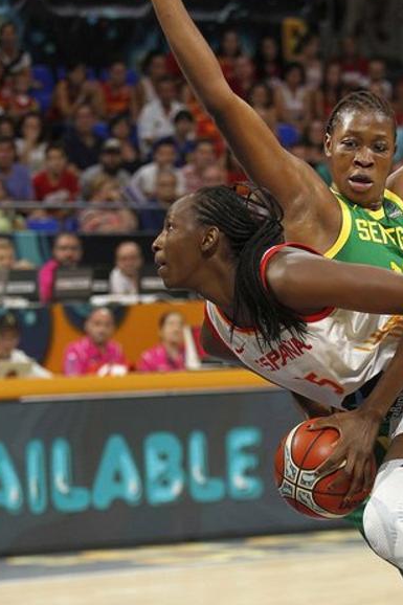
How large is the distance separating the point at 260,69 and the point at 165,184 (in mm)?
3364

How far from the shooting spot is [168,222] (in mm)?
5018

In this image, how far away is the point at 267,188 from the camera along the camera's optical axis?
521cm

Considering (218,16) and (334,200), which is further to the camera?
(218,16)

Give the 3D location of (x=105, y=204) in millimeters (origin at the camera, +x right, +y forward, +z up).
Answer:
(-762, 15391, 775)

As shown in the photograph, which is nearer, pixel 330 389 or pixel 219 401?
pixel 330 389

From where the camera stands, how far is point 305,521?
12891 millimetres

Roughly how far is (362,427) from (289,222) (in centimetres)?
64

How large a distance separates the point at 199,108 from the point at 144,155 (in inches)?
46.3

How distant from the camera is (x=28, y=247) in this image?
14754 millimetres

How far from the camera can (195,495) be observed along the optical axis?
1255cm

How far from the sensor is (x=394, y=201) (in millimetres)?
5416

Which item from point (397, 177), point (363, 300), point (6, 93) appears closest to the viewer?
point (363, 300)

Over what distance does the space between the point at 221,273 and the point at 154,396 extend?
7.50m

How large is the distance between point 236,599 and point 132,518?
8.01 ft

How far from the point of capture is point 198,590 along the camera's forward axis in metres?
10.3

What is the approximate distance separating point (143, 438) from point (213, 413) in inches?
20.8

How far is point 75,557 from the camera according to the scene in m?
11.9

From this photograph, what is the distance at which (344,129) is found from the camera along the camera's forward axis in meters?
5.28

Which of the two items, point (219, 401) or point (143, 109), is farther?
point (143, 109)

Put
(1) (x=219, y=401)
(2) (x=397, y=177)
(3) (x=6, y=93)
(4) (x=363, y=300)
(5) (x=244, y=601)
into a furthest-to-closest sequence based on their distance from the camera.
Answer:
(3) (x=6, y=93) → (1) (x=219, y=401) → (5) (x=244, y=601) → (2) (x=397, y=177) → (4) (x=363, y=300)

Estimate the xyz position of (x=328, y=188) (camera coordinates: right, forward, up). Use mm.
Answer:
(343, 5253, 308)

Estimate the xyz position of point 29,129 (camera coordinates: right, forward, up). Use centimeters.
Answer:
(-144, 1636, 145)
